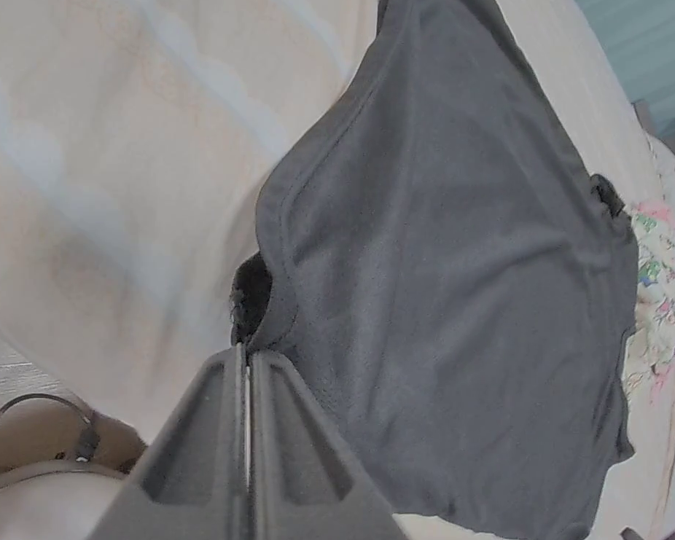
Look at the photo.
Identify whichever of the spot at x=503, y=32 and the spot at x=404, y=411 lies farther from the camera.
The spot at x=503, y=32.

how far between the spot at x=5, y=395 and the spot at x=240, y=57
527 millimeters.

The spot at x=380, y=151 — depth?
184 millimeters.

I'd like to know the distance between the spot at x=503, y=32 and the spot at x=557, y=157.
141 millimeters.

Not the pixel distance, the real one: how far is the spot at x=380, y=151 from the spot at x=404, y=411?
125 millimeters.

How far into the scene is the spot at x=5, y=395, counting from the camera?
382 millimeters.

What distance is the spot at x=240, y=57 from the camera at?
144 millimeters.

